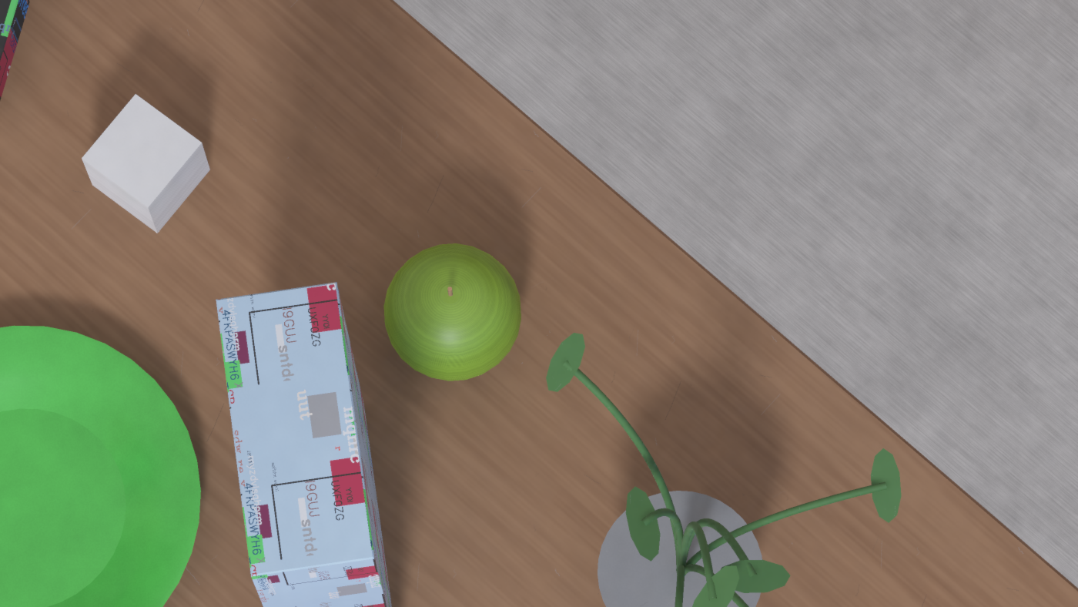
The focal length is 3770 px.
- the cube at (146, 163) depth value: 2.1 m
